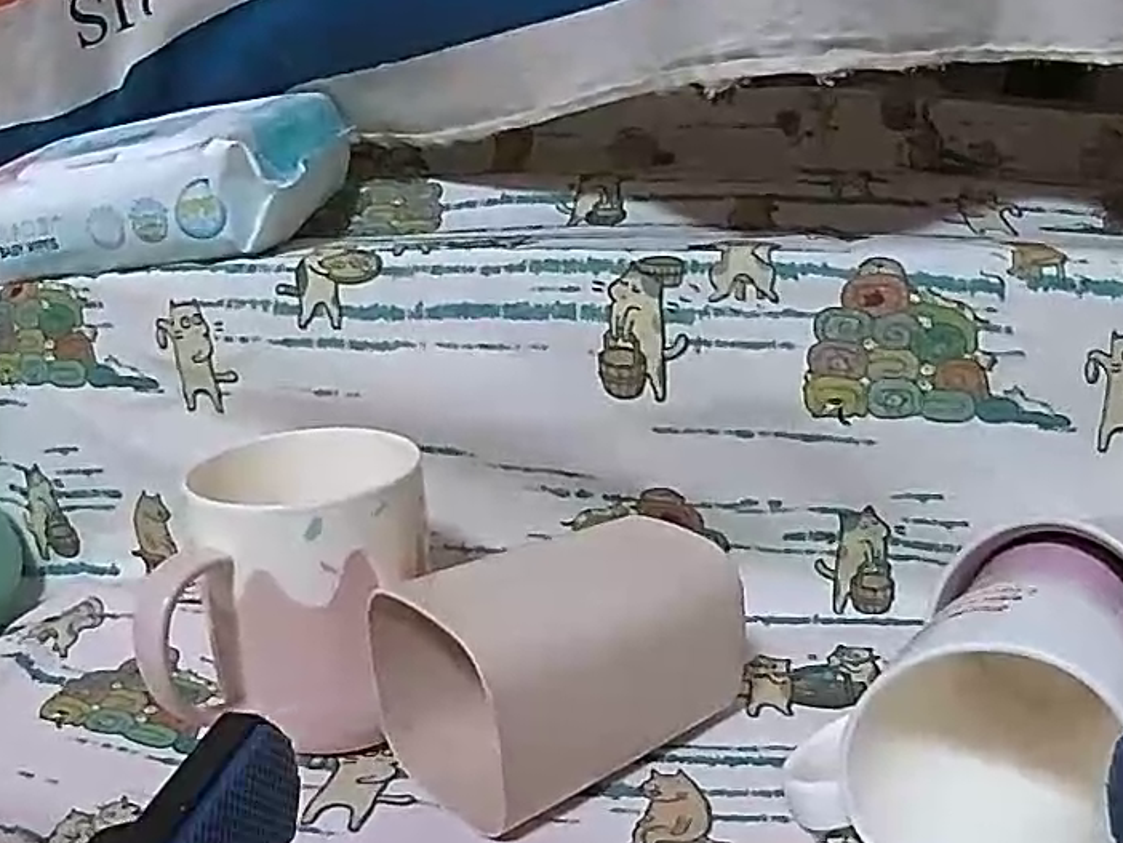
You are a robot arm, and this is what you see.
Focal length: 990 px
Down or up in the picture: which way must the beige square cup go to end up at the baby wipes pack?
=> up
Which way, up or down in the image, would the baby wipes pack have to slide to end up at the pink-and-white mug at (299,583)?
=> down
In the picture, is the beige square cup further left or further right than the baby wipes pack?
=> right
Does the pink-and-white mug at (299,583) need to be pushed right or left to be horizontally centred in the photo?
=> right
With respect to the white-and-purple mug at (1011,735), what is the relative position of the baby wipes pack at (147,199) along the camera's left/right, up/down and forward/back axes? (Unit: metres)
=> left: 0.326 m, up: 0.186 m and forward: 0.107 m
